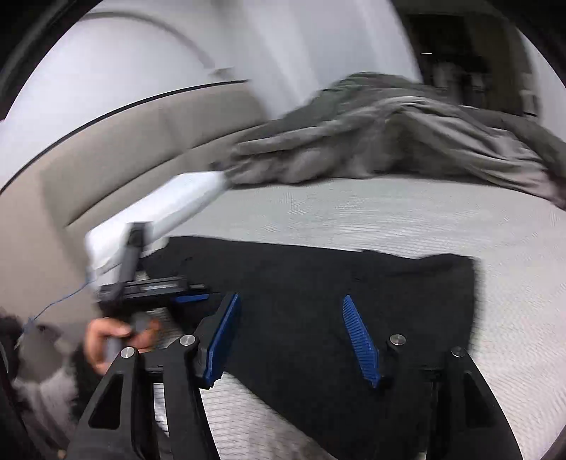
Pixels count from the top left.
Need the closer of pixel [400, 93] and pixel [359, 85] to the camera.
Pixel [400, 93]
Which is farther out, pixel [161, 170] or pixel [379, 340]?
Pixel [161, 170]
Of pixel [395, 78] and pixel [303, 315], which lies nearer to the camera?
Pixel [303, 315]
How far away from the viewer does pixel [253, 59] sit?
About 1.532 m
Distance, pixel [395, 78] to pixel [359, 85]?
About 0.150 m
